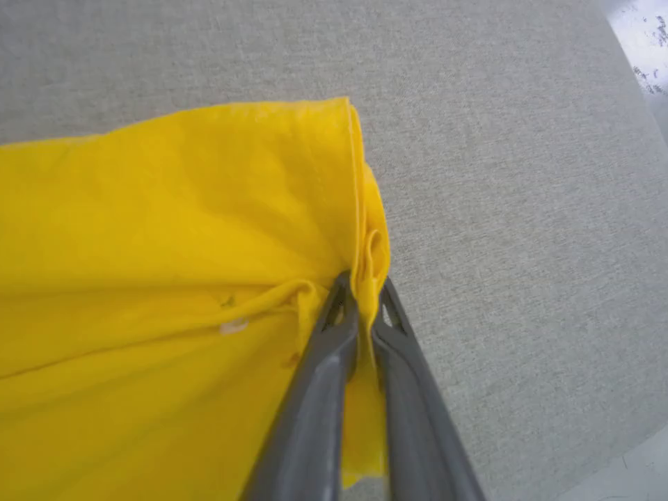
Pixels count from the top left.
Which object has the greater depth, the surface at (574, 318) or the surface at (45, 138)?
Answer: surface at (574, 318)
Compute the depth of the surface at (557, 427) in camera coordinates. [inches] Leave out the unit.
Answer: 6.0
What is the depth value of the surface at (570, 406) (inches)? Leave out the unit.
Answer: 6.1
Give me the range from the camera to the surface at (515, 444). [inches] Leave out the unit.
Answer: 5.8
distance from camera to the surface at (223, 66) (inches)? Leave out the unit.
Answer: 6.0
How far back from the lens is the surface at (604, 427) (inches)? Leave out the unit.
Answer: 6.2
